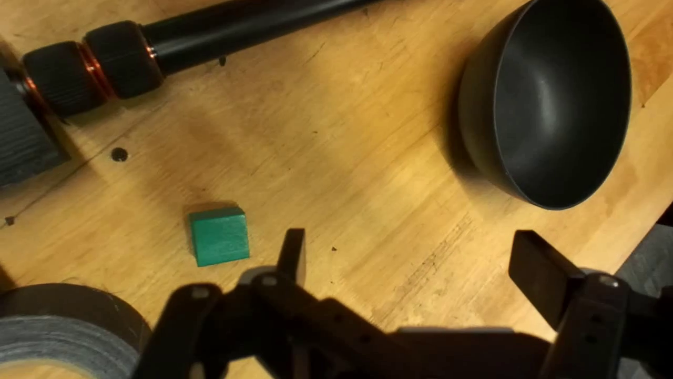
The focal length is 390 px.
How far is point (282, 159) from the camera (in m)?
0.286
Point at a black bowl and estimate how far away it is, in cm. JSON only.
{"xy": [563, 99], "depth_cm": 36.4}
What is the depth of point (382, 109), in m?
0.314
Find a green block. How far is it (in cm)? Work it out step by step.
Pixel: (221, 239)
Edge pixels: (190, 239), (247, 229)
Size in pixels = √((247 − 190)² + (239 − 229)²) = 58 px
Physical size ≈ 3.6 cm
Distance = focal length × physical size / size in pixels = 390 × 3.6 / 58 = 24.2 cm
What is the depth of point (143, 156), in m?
0.249
